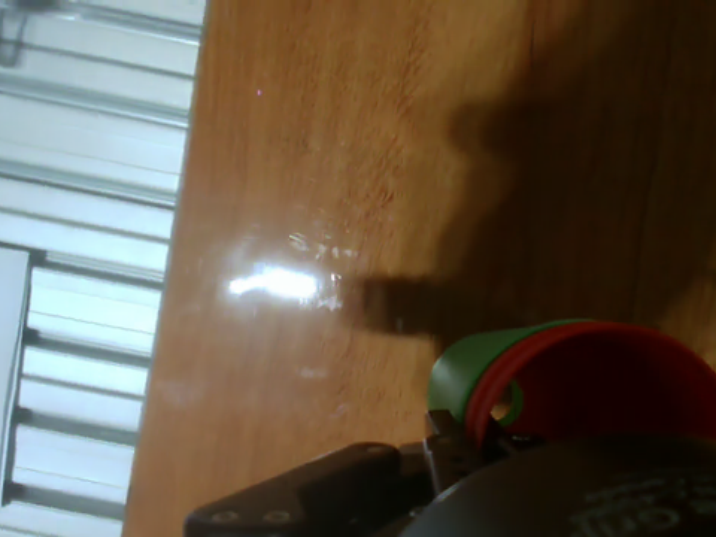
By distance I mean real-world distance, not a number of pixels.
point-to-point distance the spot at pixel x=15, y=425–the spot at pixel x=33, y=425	1.0 centimeters
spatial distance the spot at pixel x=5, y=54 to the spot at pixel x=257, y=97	13.9 centimeters
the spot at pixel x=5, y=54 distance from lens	36.7 centimeters
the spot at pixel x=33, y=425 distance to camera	38.3 centimeters
